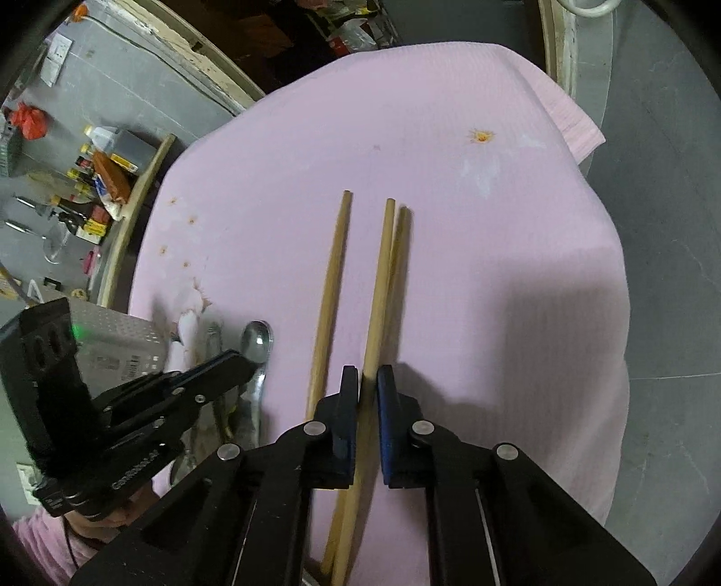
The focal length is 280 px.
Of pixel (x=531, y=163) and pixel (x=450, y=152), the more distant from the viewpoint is pixel (x=450, y=152).
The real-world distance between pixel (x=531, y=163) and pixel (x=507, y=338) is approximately 9.0 cm.
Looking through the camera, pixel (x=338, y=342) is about 13.4 cm away.
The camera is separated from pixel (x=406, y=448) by 7.0 cm.
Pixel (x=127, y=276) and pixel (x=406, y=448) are 66.8 cm apart.
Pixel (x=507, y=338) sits 10.0 cm from the camera.
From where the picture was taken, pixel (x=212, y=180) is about 23.2 cm away.
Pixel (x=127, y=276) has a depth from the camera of 45.4 cm.
